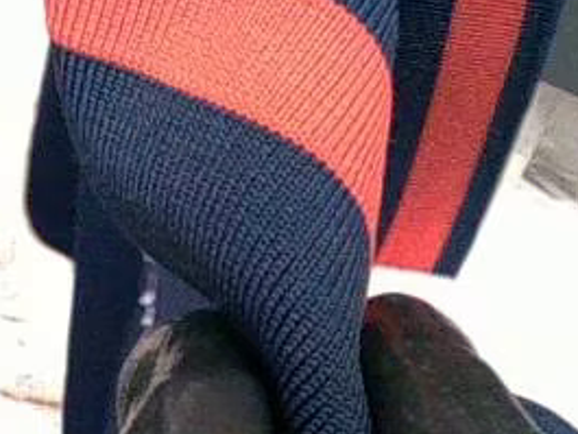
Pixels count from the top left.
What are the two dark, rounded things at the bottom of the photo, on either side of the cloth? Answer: The gripper's fingertips
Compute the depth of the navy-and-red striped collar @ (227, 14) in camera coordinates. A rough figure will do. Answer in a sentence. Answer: The navy-and-red striped collar @ (227, 14) sits about 8 centimetres away.
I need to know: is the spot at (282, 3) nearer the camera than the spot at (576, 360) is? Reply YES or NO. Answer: YES
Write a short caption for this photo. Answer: Gripper holding striped ribbed knit fabric
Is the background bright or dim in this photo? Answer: The background is very bright and looks washed out in places.
